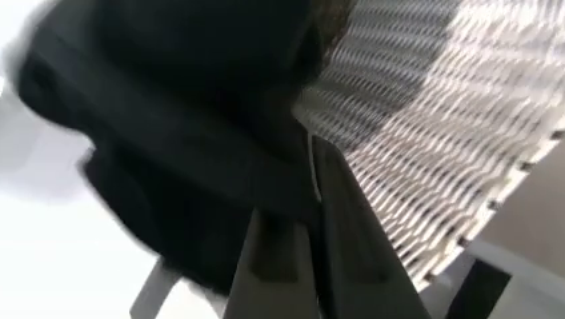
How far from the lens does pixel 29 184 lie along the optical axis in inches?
22.42

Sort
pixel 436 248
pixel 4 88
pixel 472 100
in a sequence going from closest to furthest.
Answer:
1. pixel 436 248
2. pixel 472 100
3. pixel 4 88

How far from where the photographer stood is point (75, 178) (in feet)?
1.96

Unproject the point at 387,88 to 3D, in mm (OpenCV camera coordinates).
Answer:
(103, -70, 433)

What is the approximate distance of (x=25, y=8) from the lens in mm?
509

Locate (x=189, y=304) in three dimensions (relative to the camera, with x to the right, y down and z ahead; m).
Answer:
(-0.124, 0.194, 0.569)

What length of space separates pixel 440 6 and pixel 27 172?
0.54 m

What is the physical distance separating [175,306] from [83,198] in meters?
0.20

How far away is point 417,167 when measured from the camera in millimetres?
355

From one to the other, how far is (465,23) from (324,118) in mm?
160

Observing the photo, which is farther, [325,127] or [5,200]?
[5,200]

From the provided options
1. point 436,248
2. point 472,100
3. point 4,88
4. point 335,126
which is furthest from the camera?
point 4,88

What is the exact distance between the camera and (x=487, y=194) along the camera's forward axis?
30.5 centimetres

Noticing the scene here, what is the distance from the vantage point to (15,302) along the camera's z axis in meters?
0.60

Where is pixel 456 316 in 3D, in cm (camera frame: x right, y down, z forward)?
(39.5, 35.8, 99.2)

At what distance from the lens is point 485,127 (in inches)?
13.21

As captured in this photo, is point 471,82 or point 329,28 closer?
point 471,82

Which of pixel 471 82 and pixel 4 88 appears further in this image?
pixel 4 88

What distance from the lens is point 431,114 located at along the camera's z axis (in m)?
0.38

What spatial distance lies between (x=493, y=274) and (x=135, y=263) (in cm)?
76.2

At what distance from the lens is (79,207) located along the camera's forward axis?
61.0cm

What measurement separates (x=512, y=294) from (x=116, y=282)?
79.0 cm

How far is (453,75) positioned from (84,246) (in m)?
0.55
